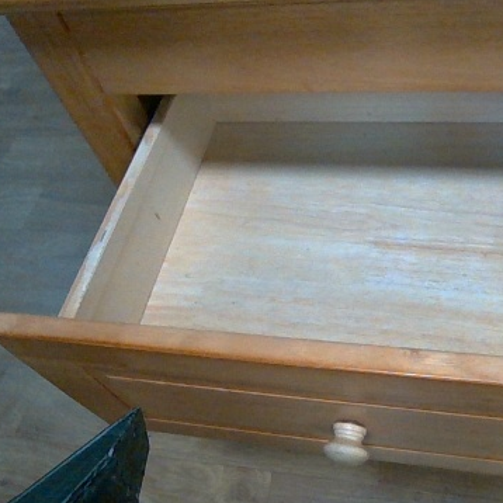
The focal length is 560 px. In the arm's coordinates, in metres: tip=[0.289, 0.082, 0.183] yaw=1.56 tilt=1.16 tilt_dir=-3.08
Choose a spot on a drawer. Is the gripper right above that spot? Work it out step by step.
Drawer: at (361, 363)
Going straight down, the gripper lands: below the image
Error right in the image ~ -0.008 m
Error up in the image ~ 0.076 m
Image right, in the arm's axes = (cos(yaw), sin(yaw)) = (cos(1.56), sin(1.56)) = (0.011, 1.000)
Image up, in the arm's axes = (-sin(yaw), cos(yaw)) = (-1.000, 0.011)
Move = error right * image right + error up * image up = -0.008 * (0.011, 1.000) + 0.076 * (-1.000, 0.011) = (-0.076, -0.007) m
Goal = tip + move = (0.289, 0.082) + (-0.076, -0.007) = (0.213, 0.075) m
Distance to move = sqrt((-0.076)**2 + (-0.007)**2) = 0.076 m
Lined up (within 0.02 m)? 0.076 >= 0.02, so no
